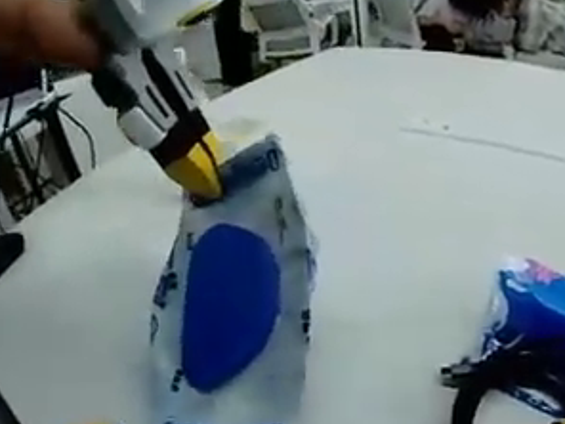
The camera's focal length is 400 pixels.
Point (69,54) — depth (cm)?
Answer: About 22.5 cm.
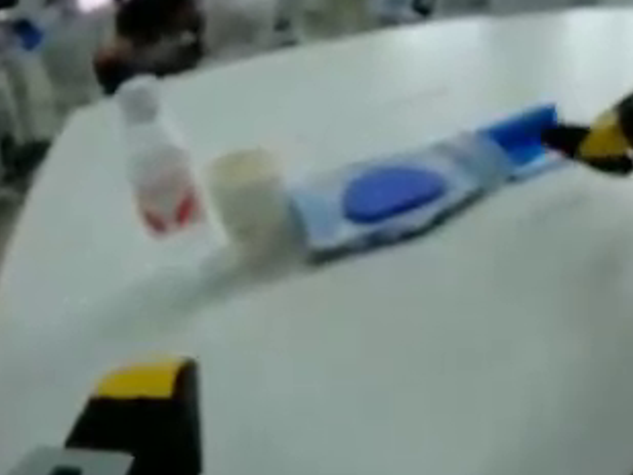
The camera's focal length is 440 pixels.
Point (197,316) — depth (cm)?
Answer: About 35.2 cm.
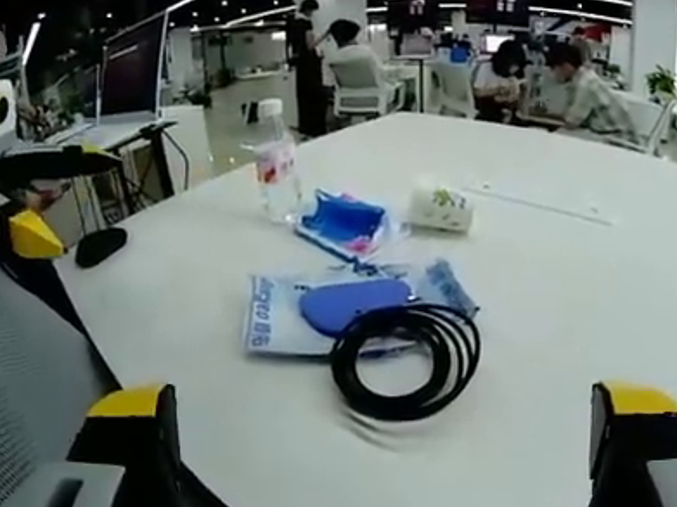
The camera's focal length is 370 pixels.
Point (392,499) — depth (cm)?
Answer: About 19.4 cm.
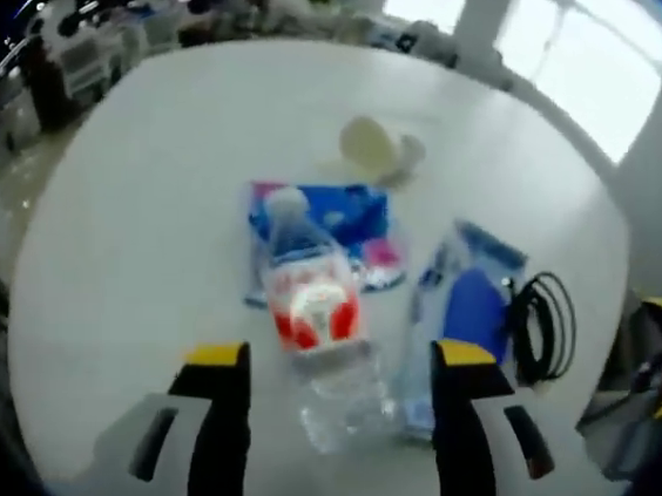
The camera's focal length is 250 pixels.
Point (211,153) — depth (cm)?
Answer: About 25.4 cm.
